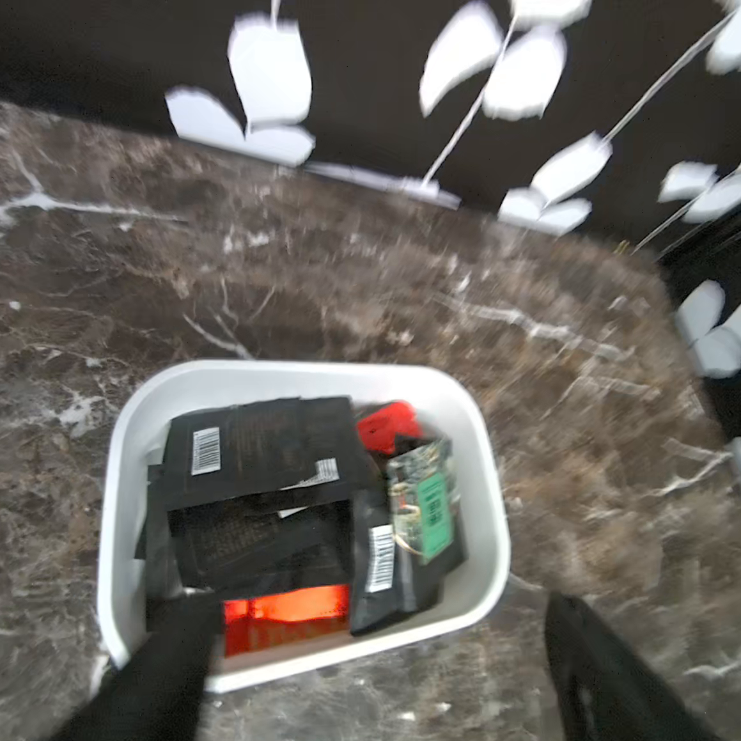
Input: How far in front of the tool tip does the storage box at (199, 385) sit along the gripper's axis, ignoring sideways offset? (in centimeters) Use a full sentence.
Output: Moving straight along its axis, the tool tip reaches the level of the storage box after 18.2cm.
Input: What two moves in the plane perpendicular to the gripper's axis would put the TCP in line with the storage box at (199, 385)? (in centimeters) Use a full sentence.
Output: Aligning the claw with the storage box at (199, 385) in the tool frame takes 12.1cm left and 4.3cm down.
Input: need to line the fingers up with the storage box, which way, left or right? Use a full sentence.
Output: The lateral correction needed for the storage box is to the left.
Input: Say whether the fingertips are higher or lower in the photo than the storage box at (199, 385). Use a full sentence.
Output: The fingertips are lower in the photo.
